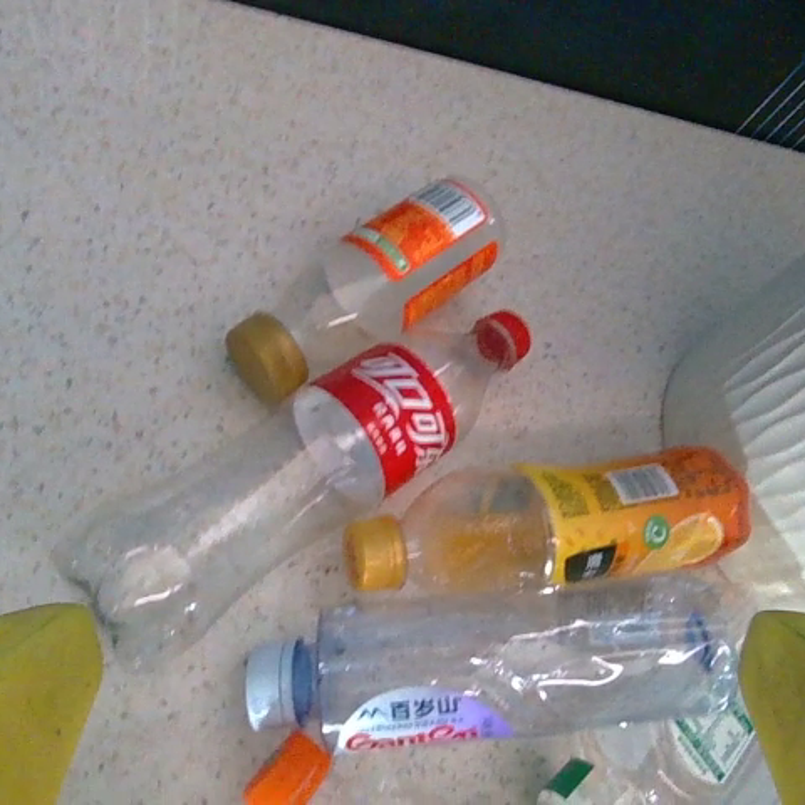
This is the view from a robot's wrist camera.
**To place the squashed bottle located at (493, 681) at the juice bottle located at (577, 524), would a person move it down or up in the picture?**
Up.

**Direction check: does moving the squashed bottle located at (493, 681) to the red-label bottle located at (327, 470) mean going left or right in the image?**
Left.

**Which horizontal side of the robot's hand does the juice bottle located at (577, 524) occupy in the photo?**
Right.

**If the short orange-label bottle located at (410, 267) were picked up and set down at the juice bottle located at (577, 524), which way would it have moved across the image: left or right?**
Right.

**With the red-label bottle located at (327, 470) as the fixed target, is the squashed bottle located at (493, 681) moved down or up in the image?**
Up.

